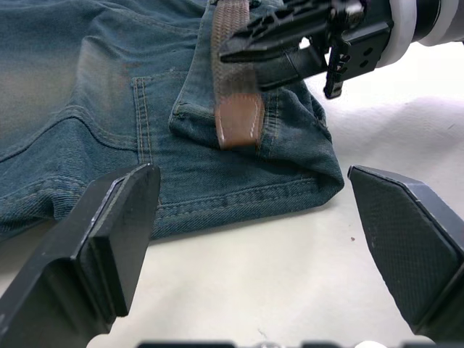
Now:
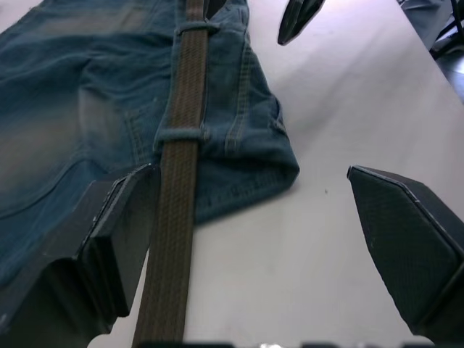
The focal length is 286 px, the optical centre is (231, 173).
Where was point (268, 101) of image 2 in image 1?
[312, 97]
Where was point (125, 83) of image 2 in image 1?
[140, 44]
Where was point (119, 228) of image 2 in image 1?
on the gripper
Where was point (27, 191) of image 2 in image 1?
out of view
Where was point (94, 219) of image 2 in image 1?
on the gripper
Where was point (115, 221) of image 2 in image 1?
on the gripper
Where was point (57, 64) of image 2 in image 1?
[63, 6]
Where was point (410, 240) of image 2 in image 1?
on the gripper
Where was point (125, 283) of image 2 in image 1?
on the gripper
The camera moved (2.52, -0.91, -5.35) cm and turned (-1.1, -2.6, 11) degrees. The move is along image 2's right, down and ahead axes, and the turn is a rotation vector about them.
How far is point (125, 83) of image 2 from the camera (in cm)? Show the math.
Match in image 1: (140, 44)
Lens distortion: small
With the camera's turn undone = (140, 44) rotated by (1.1, 2.6, -11) degrees = (130, 58)
Shift in y = 58 - 83 = -25 px
Pixels from centre = 58 - 173 = -115 px
Depth = (focal length * move down - pixels from centre * move ahead) / shift = (286 * (-0.91) - (-115) * (-5.35)) / (-25) = (-260.26 - 615.25) / (-25) = -875.51 / (-25) = 35.0 cm
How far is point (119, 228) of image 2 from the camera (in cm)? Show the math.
Match in image 1: it moves with the camera, so can't triangulate
Depth ~ 6.4 cm
